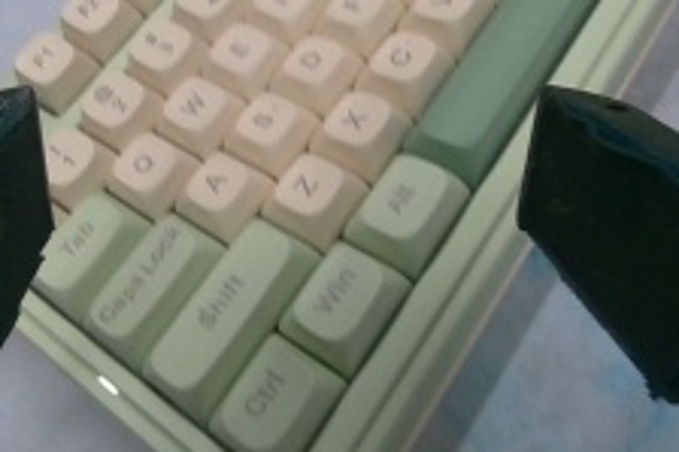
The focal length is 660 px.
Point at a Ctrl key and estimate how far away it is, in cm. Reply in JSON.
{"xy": [286, 392], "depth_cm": 12.0}
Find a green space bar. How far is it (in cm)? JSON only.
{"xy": [486, 95], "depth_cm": 14.0}
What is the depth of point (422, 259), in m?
0.130
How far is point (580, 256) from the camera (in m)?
0.091
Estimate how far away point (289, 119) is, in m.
0.150
